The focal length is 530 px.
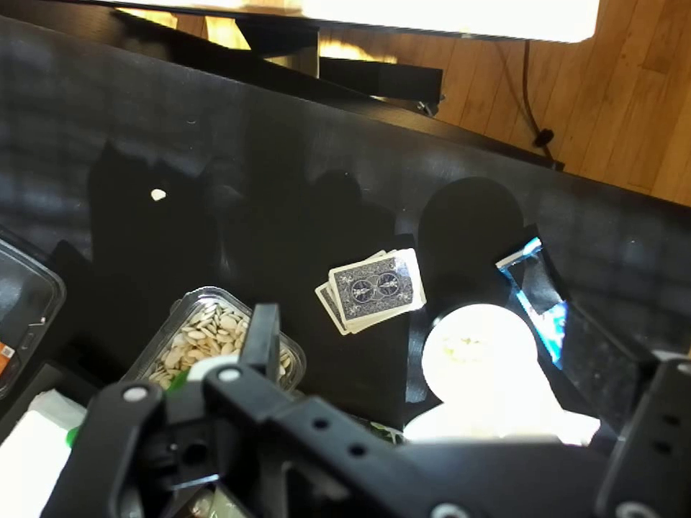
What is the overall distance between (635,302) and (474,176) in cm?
23.3

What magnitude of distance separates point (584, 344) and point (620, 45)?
1314mm

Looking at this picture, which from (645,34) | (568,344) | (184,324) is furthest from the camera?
(645,34)

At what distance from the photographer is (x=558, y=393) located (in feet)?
2.008

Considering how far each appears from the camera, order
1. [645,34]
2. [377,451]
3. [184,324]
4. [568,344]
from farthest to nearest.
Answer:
[645,34] → [184,324] → [568,344] → [377,451]

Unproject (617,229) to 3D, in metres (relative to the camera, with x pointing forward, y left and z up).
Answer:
(0.582, -0.292, 0.031)

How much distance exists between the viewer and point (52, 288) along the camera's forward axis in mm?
560

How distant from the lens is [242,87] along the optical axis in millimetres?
533

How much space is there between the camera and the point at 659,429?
9.3 centimetres

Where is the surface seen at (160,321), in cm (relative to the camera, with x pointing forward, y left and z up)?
(57.7, 20.5, -7.0)

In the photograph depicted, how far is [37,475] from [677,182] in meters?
1.402

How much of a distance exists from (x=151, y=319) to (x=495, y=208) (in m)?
0.393

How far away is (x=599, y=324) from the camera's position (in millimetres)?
144

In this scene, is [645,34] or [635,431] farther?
[645,34]

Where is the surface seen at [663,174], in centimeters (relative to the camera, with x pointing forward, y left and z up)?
(128.7, -75.2, 20.1)

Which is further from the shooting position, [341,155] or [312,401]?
[341,155]

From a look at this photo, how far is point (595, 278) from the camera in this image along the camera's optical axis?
1.943 feet

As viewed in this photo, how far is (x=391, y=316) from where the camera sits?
0.586 metres

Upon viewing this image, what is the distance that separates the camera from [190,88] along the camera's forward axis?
0.530 metres

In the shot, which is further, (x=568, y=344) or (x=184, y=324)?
(x=184, y=324)

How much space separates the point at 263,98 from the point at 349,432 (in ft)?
1.618

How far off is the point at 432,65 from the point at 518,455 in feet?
4.097

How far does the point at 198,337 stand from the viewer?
1.755 ft
